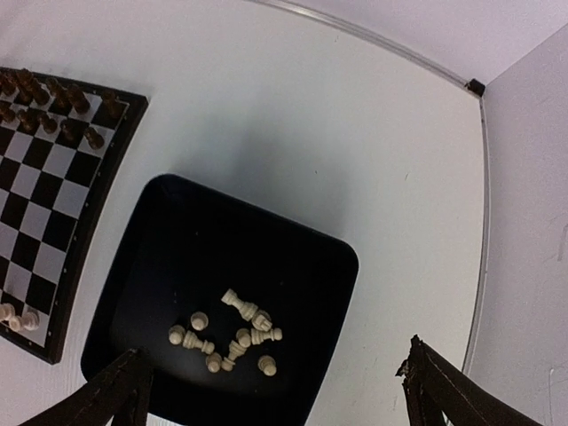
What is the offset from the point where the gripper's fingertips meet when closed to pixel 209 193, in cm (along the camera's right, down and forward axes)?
(-5.2, -6.7, 13.6)

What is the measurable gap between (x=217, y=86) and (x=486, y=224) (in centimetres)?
38.9

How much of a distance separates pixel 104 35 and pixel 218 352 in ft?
1.308

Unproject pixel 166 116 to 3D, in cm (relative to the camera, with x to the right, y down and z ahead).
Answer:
(-11.7, -10.2, 29.7)

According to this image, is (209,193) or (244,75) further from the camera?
(244,75)

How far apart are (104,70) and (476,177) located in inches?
19.79

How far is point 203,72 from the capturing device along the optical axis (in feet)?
1.040

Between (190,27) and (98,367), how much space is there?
15.27 inches

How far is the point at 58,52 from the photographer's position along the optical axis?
0.945ft

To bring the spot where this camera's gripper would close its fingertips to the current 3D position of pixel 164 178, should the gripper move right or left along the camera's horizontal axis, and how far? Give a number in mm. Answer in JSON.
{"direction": "left", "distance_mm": 89}

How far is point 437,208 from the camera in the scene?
338mm

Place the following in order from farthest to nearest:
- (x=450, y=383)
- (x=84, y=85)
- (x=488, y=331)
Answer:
1. (x=488, y=331)
2. (x=84, y=85)
3. (x=450, y=383)

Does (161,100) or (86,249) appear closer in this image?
(86,249)

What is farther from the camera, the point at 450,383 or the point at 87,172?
the point at 87,172

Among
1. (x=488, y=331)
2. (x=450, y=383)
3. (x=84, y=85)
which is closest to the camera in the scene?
(x=450, y=383)

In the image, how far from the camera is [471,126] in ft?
1.263

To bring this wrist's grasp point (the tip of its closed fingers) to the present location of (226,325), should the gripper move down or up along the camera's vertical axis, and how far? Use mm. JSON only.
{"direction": "down", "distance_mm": 49}

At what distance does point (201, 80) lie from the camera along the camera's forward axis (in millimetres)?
314

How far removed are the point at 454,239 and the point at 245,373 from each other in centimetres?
28.5

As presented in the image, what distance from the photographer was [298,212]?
302 mm

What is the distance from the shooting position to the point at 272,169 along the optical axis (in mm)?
306

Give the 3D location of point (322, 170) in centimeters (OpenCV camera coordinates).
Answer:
(4.7, -4.5, 31.7)

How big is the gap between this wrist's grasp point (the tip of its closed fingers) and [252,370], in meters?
0.188

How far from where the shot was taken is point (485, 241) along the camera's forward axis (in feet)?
1.134

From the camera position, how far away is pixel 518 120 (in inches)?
13.36

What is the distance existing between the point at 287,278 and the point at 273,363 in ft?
0.266

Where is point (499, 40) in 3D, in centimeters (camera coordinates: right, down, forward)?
(34.1, -26.6, 33.0)
